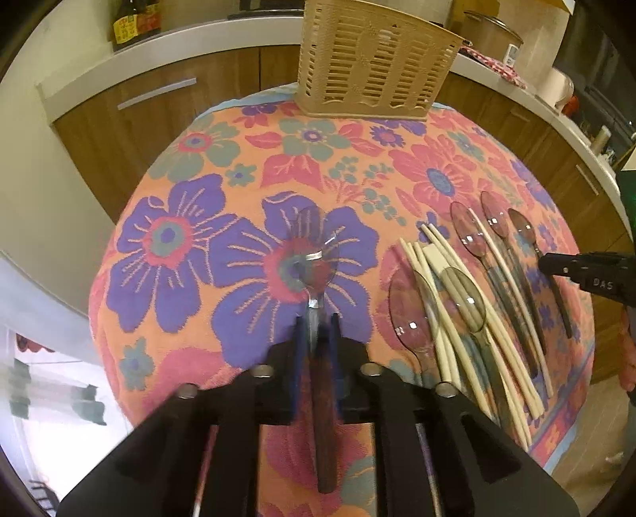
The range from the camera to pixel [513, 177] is 261mm.
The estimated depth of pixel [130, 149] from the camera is 318mm.
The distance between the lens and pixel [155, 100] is 265mm.
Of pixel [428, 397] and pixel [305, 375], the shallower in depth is pixel [428, 397].
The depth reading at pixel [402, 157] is 221mm.
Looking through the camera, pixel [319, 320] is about 135mm away.
